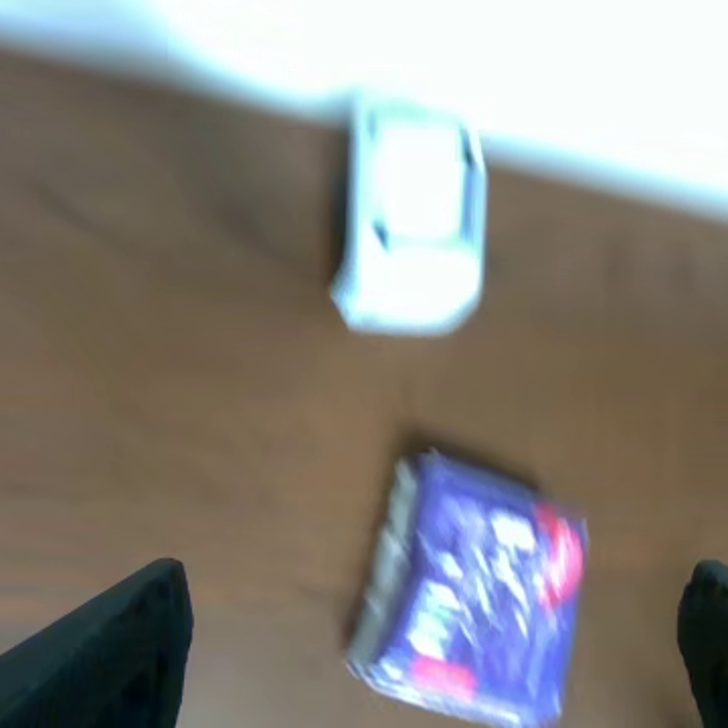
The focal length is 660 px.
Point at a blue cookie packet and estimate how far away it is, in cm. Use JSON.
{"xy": [464, 633], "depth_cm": 36.5}
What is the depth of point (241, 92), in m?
0.457
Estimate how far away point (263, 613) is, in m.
0.374
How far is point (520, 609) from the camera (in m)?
0.384
